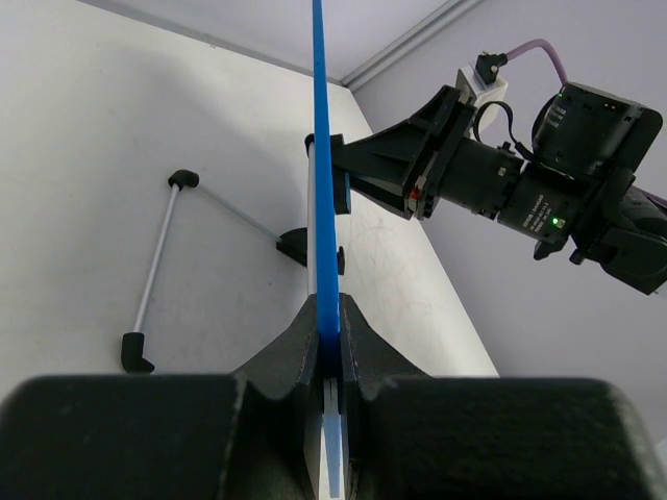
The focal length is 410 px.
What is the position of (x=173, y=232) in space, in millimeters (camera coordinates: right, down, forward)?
(-109, -16, 274)

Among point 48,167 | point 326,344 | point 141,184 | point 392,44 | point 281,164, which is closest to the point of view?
point 326,344

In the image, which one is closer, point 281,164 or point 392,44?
point 281,164

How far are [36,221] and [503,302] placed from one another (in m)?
0.801

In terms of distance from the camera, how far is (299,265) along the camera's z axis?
382 millimetres

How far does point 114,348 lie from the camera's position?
0.210 m

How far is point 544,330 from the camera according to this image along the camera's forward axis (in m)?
0.809

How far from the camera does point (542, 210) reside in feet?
1.063

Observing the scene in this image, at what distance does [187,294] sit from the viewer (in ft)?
0.861

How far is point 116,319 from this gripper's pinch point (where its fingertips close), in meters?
0.135

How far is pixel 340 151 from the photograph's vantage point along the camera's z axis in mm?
365

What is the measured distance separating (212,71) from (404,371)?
1.330 feet

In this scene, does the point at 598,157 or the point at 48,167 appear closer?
the point at 48,167

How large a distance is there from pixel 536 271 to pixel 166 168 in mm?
716

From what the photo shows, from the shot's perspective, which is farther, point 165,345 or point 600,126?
point 600,126

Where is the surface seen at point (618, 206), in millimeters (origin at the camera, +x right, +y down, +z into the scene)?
(216, -38, 309)

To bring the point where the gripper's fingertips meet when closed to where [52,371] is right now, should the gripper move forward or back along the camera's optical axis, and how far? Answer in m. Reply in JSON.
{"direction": "forward", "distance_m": 0.034}

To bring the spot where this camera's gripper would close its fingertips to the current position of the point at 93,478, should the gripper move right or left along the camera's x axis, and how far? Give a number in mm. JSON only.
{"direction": "left", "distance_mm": 16}

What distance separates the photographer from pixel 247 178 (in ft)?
1.228

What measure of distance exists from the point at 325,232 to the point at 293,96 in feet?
1.558

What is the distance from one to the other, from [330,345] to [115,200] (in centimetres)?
20.2

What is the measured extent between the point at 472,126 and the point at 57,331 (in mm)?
330

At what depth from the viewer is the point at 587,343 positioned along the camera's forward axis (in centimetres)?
78.4

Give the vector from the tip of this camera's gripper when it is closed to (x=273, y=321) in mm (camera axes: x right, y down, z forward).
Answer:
(-47, 34, 171)

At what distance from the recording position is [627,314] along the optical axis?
744 millimetres

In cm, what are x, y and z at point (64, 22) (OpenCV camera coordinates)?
(-18.4, -15.8, 27.3)

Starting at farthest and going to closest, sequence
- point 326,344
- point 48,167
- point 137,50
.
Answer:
point 137,50, point 48,167, point 326,344
